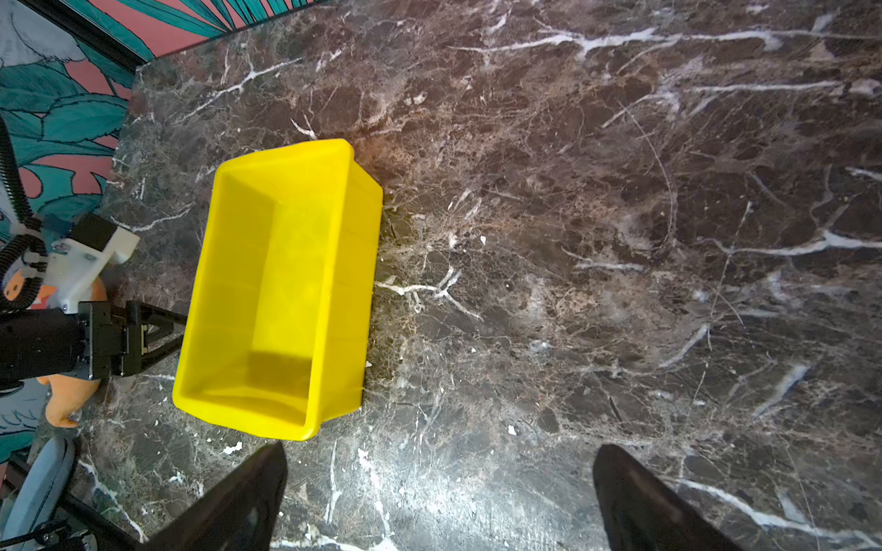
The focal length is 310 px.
**Before grasping the glossy bin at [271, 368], should you move the gripper right? Write 1 for yes and 0 for no.**
0

**By how much should the gripper move forward to bring its tips level with the glossy bin?**
8.1 inches

